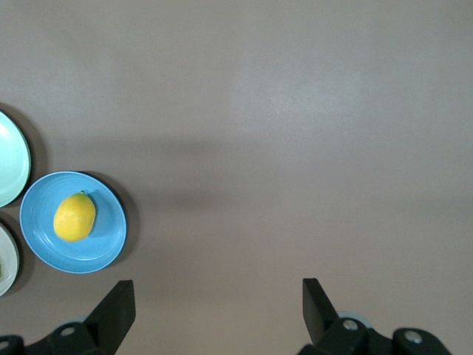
Teleop here, how wide is the yellow lemon so I can set the jaws in centimetres? Round it. Don't use digits.

Six centimetres.

Measure how far the empty mint-green plate located at (9, 166) and the blue plate located at (106, 240) are from each other. Give it in centimetres. Round it. Don't use digits.

Twenty-two centimetres.

